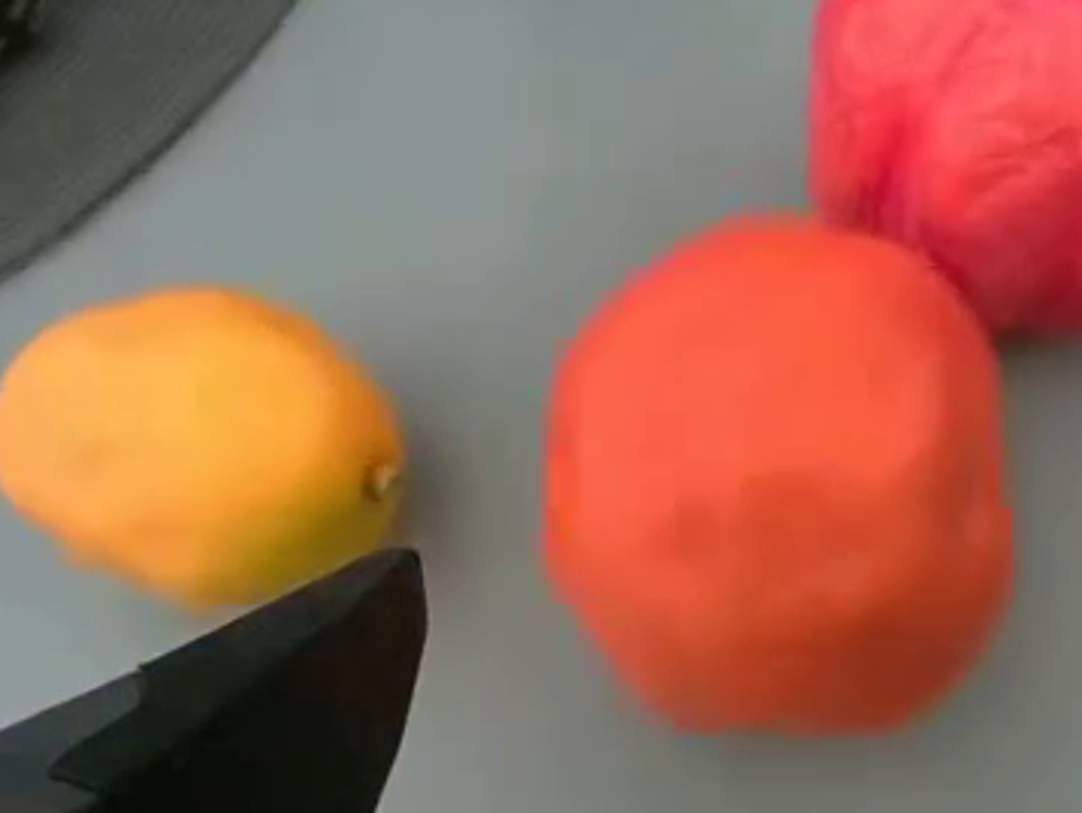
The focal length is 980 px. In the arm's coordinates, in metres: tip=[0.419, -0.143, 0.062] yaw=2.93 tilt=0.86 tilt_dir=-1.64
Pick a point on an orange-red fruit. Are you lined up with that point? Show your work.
Orange-red fruit: pixel (778, 515)
Going straight down, the gripper lands at: (780, 631)
Error right in the image: about 0.001 m
Error up in the image: about 0.013 m
Image right, in the arm's axes = (cos(yaw), sin(yaw)) = (cos(2.93), sin(2.93)) = (-0.978, 0.210)
Image up, in the arm's axes = (-sin(yaw), cos(yaw)) = (-0.210, -0.978)
Move = error right * image right + error up * image up = 0.001 * (-0.978, 0.210) + 0.013 * (-0.210, -0.978) = (-0.004, -0.013) m
Target = tip + move = (0.419, -0.143) + (-0.004, -0.013) = (0.415, -0.156) m
Length of the move = sqrt((-0.004)^2 + (-0.013)^2) = 0.014 m
Lined up (within 0.02 m)? 0.014 < 0.02, so yes
